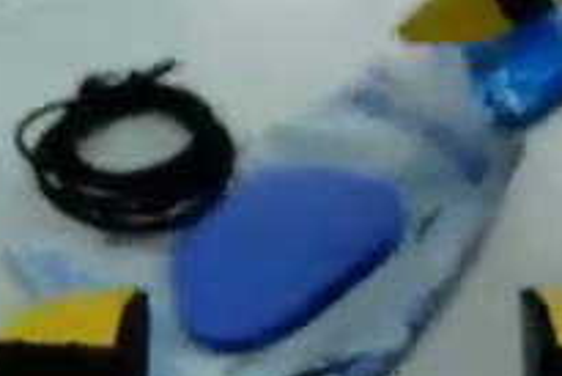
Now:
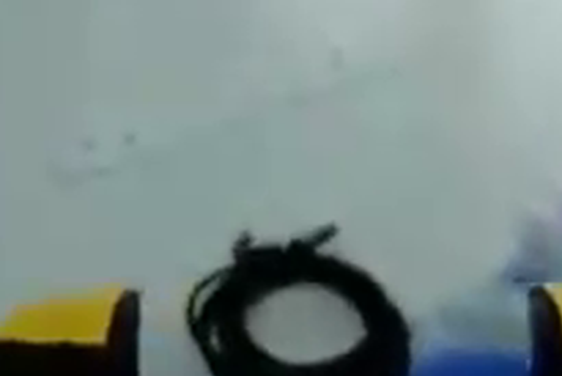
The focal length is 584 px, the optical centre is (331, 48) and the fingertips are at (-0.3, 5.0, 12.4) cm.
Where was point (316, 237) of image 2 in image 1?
[156, 69]
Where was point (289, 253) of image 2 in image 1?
[127, 84]
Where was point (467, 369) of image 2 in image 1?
[288, 186]
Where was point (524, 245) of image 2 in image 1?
[368, 73]
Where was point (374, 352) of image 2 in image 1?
[191, 161]
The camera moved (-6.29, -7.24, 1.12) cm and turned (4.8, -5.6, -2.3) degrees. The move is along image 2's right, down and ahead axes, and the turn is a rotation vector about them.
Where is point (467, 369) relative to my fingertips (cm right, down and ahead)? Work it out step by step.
Match in image 1: (288, 186)
Lens distortion: too large to triangulate
Depth by eye ≈ 24.8 cm
Right of the camera ≈ 6.6 cm
Down from the camera ≈ 15.6 cm
Offset = (right, down, depth) − fingertips = (6.6, 15.6, 24.8) − (-0.3, 5.0, 12.4) = (6.9, 10.6, 12.4) cm
Would closing now pinch that exact spot? no
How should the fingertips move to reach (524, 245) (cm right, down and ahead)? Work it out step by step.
Match in image 1: (368, 73)
Lens distortion: too large to triangulate
Depth by eye ≈ 33.3 cm
Right of the camera ≈ 12.0 cm
Down from the camera ≈ 12.2 cm
Offset = (right, down, depth) − fingertips = (12.0, 12.2, 33.3) − (-0.3, 5.0, 12.4) = (12.3, 7.2, 20.9) cm
Would closing now pinch that exact spot? no
